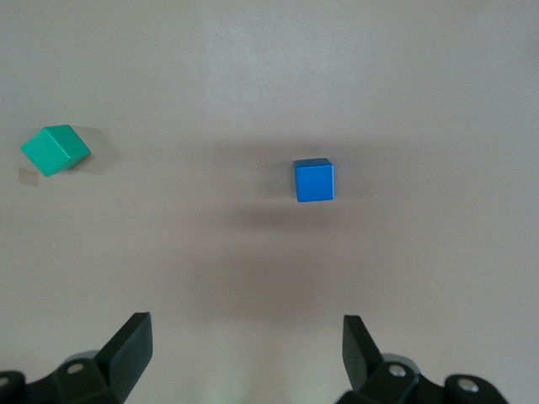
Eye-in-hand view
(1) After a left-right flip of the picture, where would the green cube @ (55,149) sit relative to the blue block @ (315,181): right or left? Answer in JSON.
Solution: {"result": "right"}
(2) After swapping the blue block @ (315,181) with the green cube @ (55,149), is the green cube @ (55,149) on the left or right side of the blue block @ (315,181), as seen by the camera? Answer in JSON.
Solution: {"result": "right"}
